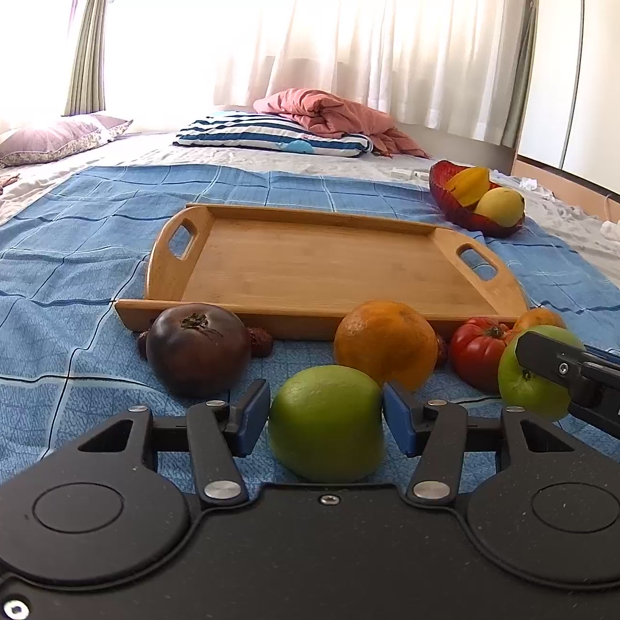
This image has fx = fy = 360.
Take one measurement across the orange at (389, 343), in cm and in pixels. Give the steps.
Actual size: about 6.6 cm
Endpoints: (343, 318), (435, 368)
Size in pixels = sqrt((435 - 343)^2 + (368 - 318)^2) = 105 px
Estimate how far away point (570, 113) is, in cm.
115.1
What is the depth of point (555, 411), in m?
0.161
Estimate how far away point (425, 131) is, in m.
1.696
